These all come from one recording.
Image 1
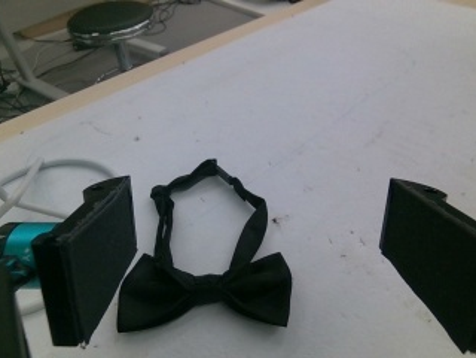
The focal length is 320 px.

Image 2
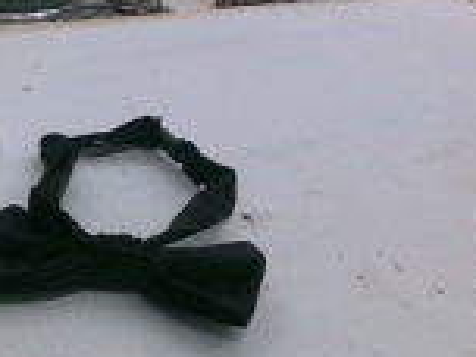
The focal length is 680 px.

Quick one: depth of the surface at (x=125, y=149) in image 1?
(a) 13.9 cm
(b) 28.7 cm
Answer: (b) 28.7 cm
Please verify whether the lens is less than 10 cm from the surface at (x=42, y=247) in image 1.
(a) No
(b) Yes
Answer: (b) Yes
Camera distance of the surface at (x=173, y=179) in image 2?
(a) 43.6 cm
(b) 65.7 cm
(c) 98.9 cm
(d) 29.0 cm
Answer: (d) 29.0 cm
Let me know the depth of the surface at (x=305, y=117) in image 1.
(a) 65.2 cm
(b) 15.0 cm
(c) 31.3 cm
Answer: (c) 31.3 cm
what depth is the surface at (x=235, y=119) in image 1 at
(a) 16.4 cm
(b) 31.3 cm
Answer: (b) 31.3 cm
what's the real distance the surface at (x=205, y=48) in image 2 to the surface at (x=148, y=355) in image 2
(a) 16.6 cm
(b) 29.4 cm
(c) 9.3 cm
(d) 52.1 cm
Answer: (b) 29.4 cm
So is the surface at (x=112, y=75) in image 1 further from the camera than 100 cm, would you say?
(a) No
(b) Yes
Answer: (b) Yes
